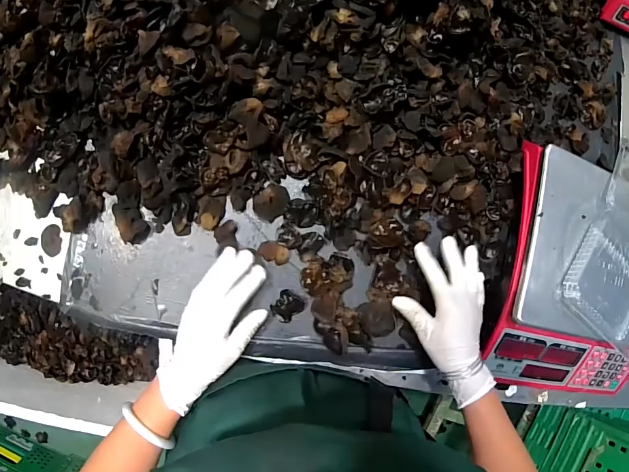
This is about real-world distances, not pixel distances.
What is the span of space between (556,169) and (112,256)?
0.549 m

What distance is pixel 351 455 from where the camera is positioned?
23.3cm

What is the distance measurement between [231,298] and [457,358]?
25.8 cm

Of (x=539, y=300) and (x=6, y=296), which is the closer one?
(x=539, y=300)

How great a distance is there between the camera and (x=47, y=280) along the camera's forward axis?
0.463 m

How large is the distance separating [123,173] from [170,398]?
0.260 metres

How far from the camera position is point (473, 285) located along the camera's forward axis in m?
0.473

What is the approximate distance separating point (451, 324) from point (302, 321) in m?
0.176

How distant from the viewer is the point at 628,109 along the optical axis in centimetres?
58.6

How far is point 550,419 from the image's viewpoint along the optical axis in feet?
2.413

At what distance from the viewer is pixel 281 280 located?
0.500 meters

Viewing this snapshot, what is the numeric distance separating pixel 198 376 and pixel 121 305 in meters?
0.141

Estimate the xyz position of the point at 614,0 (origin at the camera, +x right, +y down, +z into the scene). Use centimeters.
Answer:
(53.7, -44.6, 53.4)

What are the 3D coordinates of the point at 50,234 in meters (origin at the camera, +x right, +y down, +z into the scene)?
(-0.335, -0.005, 0.456)

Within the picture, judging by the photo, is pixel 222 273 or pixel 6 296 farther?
pixel 6 296

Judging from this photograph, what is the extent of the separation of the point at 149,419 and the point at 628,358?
662 mm

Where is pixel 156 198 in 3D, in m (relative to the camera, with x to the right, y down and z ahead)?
(-0.185, -0.045, 0.467)

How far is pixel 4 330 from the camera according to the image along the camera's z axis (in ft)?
2.760

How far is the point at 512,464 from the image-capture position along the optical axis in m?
0.369

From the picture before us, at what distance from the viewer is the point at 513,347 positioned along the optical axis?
0.471 meters
